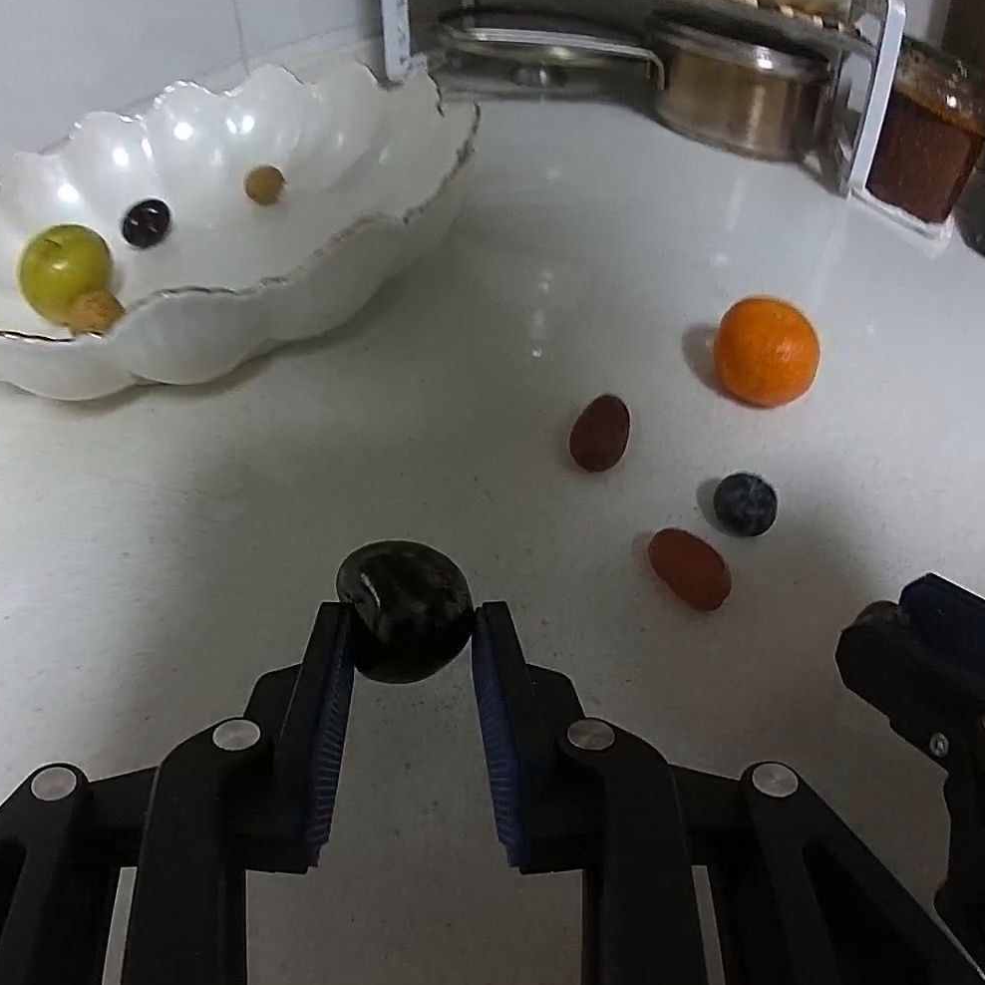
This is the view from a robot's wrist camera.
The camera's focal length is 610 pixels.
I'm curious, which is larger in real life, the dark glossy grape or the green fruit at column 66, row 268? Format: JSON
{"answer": "green fruit"}

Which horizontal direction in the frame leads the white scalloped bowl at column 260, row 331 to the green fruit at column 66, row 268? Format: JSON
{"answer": "left"}

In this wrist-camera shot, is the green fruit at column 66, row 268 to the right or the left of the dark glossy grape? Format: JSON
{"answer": "left"}

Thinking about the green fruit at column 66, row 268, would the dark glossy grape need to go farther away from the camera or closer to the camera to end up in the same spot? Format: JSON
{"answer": "farther"}

